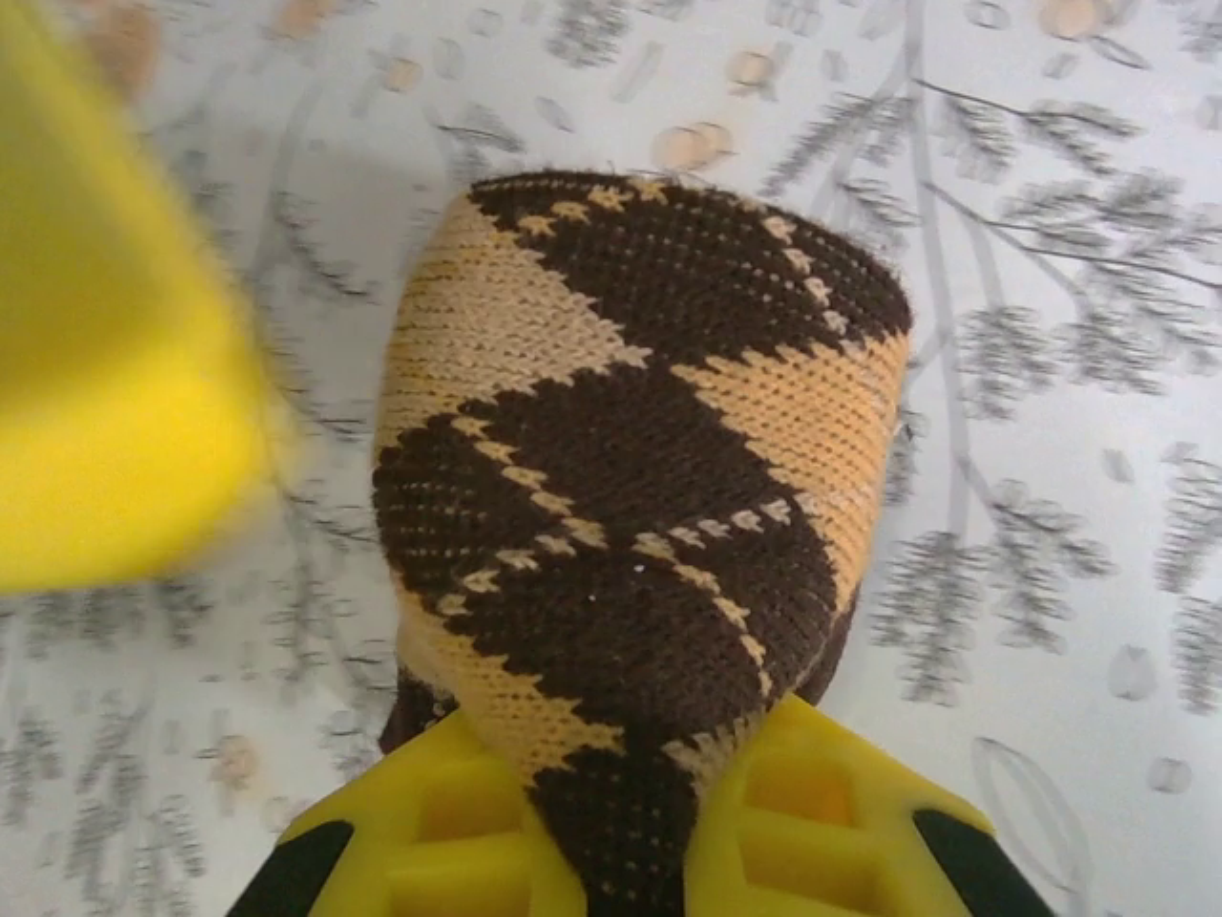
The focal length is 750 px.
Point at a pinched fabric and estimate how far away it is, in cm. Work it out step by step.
Pixel: (642, 386)
Edge pixels: (552, 833), (681, 187)
Span in pixels = sqrt((681 - 552)^2 + (833 - 187)^2) = 659 px
Actual span: about 5.8 cm
Depth = focal length * actual span / span in pixels = 750 * 5.8 / 659 = 6.6 cm
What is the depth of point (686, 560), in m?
0.065
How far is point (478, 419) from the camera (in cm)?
7.0
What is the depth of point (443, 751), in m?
0.070
